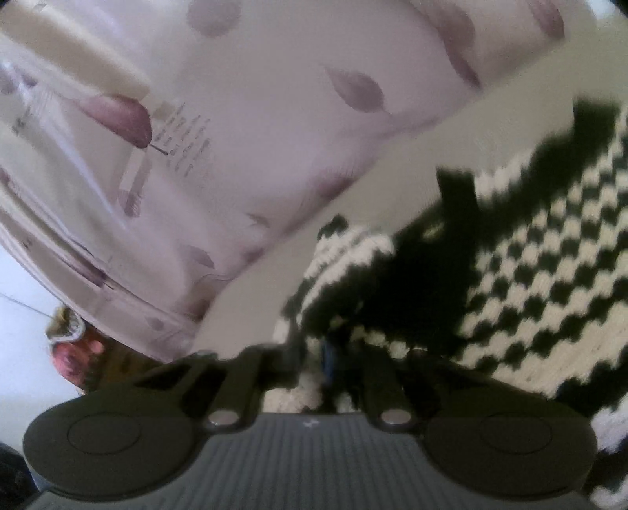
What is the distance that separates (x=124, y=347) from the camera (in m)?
0.948

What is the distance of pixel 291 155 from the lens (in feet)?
1.329

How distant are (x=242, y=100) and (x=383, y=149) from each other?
207 millimetres

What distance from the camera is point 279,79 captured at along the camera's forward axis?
328 mm

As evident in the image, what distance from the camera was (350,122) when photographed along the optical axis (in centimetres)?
36.2

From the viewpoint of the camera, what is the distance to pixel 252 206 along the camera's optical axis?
478 mm

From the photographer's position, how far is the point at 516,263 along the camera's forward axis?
0.119 meters

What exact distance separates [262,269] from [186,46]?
39.9cm

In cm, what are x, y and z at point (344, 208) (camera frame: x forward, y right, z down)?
(39.8, 4.6, -7.4)

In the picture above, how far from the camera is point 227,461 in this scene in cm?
4.5

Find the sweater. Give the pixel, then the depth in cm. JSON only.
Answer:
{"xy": [529, 274], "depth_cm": 11.0}

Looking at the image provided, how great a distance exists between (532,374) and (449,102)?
347 millimetres

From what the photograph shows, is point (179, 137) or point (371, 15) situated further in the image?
point (179, 137)

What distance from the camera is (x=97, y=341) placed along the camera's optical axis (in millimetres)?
943

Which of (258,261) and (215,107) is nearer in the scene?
(215,107)

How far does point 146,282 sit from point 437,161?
68.6 cm

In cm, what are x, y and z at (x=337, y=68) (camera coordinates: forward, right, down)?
(30.9, 3.3, -24.1)

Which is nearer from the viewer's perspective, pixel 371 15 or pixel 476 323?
pixel 476 323
